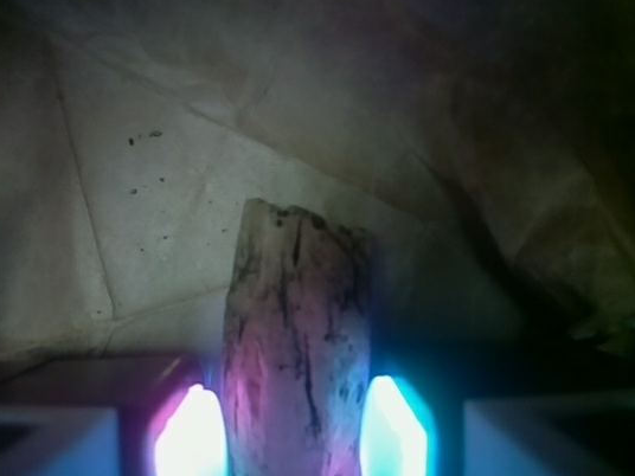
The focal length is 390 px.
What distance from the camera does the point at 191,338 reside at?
2.57 inches

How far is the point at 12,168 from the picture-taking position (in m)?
0.060

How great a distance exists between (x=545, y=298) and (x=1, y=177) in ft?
0.328

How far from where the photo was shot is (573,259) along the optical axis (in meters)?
0.076

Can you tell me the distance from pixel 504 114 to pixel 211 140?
55 millimetres

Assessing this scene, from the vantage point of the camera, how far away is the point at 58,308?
60 millimetres

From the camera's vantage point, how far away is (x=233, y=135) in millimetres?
68

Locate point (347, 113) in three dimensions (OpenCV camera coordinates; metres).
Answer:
(0.006, -0.023, 0.071)

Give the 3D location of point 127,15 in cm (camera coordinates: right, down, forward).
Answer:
(-3.3, -3.9, 6.3)

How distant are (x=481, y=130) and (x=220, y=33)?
0.165 feet

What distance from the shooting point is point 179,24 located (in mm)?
64

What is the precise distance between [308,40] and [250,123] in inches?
0.69

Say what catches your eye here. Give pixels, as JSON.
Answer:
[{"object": "wood chip", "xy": [296, 309]}]

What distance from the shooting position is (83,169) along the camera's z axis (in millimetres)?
63

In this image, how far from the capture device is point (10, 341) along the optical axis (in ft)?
0.189
